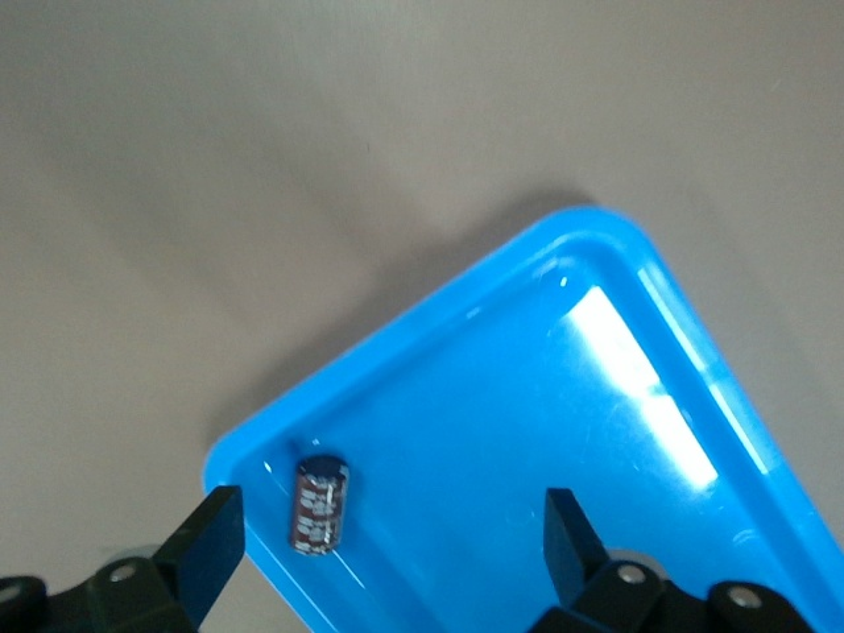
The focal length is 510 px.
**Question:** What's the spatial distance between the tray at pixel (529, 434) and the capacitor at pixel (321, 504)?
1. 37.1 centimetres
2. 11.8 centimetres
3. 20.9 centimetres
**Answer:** 2

